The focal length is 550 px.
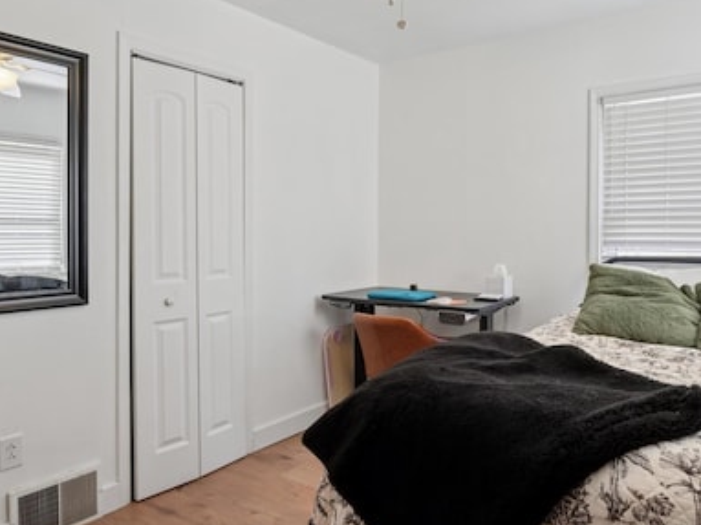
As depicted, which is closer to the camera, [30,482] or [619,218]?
[30,482]

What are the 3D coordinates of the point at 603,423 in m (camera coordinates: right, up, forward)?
(0.49, -0.31, 1.02)

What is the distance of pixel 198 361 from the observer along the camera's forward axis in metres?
2.98

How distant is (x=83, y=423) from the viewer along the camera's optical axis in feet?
8.44

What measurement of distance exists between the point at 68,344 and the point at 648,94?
10.3 ft

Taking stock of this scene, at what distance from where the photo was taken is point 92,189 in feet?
8.45

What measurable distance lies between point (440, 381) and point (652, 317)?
132cm

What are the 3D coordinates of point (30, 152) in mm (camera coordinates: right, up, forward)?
(-1263, 442, 2411)

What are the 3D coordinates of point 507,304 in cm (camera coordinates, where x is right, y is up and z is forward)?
(94, -25, 319)

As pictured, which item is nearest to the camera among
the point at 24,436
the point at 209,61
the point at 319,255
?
the point at 24,436

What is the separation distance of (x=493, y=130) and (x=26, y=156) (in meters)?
2.50

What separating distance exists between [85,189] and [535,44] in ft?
8.50

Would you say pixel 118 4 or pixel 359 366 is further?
pixel 359 366

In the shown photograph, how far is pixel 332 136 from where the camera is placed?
12.2 feet

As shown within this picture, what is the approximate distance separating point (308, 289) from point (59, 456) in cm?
159

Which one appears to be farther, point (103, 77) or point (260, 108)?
point (260, 108)

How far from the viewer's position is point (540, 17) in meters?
3.05

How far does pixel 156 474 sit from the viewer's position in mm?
2789

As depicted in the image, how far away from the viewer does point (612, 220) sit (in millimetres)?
3017

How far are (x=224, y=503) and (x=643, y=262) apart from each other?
246cm

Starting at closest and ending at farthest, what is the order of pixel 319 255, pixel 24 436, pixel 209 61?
1. pixel 24 436
2. pixel 209 61
3. pixel 319 255

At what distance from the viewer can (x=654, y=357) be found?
6.05 feet

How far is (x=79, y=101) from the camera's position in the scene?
251 centimetres
